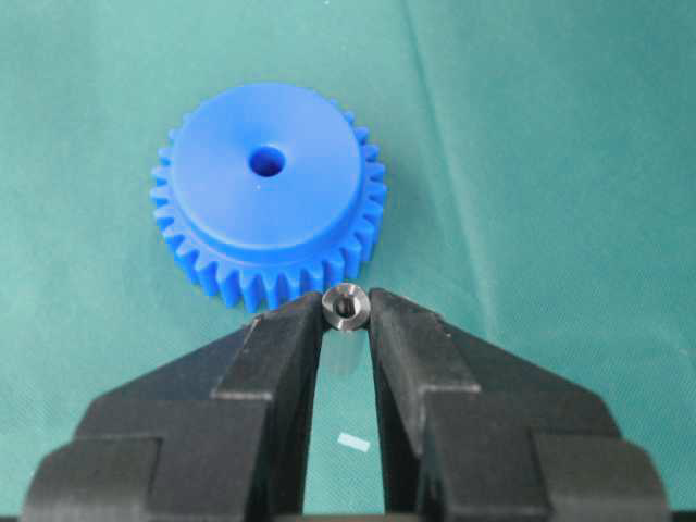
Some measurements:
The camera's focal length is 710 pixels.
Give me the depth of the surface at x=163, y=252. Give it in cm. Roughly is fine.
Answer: 28 cm
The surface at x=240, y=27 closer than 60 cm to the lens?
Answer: Yes
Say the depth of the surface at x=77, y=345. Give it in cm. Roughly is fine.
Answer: 27 cm
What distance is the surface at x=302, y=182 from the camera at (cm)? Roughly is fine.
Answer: 25 cm
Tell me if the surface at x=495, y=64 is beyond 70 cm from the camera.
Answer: No
